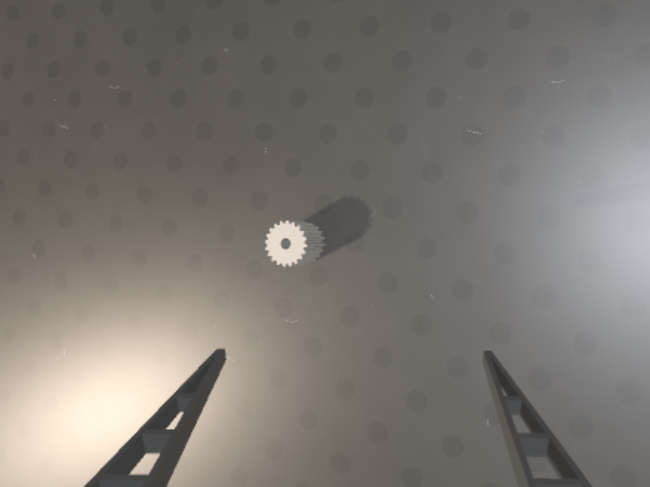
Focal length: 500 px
Question: What is the true 3D distance from the gear at pixel column 293, row 243 to the point at column 265, row 355? [inches] Answer in a sentence.
Answer: The vector from the gear at pixel column 293, row 243 to the point at column 265, row 355 has a length of 2.9 inches.

Question: Which object has the greater depth, the point at column 42, row 474 or the gear at pixel column 293, row 243? Answer in a sentence.
Answer: Between the gear at pixel column 293, row 243 and the point at column 42, row 474, the one that lies farther from the camera is the point at column 42, row 474.

Question: Give me the depth of the point at column 609, row 2. [inches] Answer in a sentence.
Answer: In this image, the depth of the point at column 609, row 2 is roughly 8.6 inches.

Question: What's the depth to the point at column 210, row 25? [inches] Answer in a sentence.
Answer: The range from the camera to the point at column 210, row 25 is 11.8 inches.

Question: The point at column 42, row 474 from the point at column 77, row 391, distance? [inches] Answer in a sentence.
Answer: The actual distance between the point at column 42, row 474 and the point at column 77, row 391 is close to 2.4 inches.

Question: How far away from the viewer does the point at column 265, row 355 sit? [inches] Answer in a sentence.
Answer: In this image, the depth of the point at column 265, row 355 is roughly 11.4 inches.

Question: I'd like the distance from the camera to the point at column 273, row 384. [inches] Answer in a sentence.
Answer: In this image, the depth of the point at column 273, row 384 is roughly 11.3 inches.

